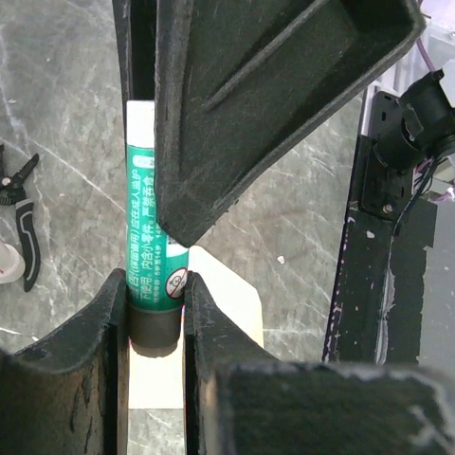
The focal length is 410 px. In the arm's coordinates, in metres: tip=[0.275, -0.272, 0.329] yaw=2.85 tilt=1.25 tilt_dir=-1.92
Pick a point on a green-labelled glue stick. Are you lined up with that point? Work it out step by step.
Green-labelled glue stick: at (155, 256)
Spot straight below the gripper: (162, 278)
Offset right in the picture: about -0.005 m
Offset up in the picture: about -0.003 m
Picture right, in the arm's axes = (cos(yaw), sin(yaw)) = (cos(2.85), sin(2.85)) = (-0.958, 0.287)
Picture up, in the arm's axes = (-sin(yaw), cos(yaw)) = (-0.287, -0.958)
Move = offset right * picture right + offset up * picture up = -0.005 * (-0.958, 0.287) + (-0.003) * (-0.287, -0.958) = (0.006, 0.001) m
Goal = tip + move = (0.275, -0.272) + (0.006, 0.001) = (0.281, -0.271) m
Length of the move = sqrt(0.006^2 + 0.001^2) = 0.006 m
Lined up (within 0.02 m)? 0.006 < 0.02, so yes
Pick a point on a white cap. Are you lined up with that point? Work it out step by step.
White cap: at (139, 128)
Spot straight below the gripper: (162, 278)
Offset right in the picture: about -0.012 m
Offset up in the picture: about 0.027 m
Picture right, in the arm's axes = (cos(yaw), sin(yaw)) = (cos(2.85), sin(2.85)) = (-0.958, 0.287)
Picture up, in the arm's axes = (-sin(yaw), cos(yaw)) = (-0.287, -0.958)
Move = offset right * picture right + offset up * picture up = -0.012 * (-0.958, 0.287) + 0.027 * (-0.287, -0.958) = (0.004, -0.029) m
Goal = tip + move = (0.275, -0.272) + (0.004, -0.029) = (0.279, -0.301) m
Length of the move = sqrt(0.004^2 + (-0.029)^2) = 0.029 m
Lined up (within 0.02 m)? 0.029 >= 0.02, so no
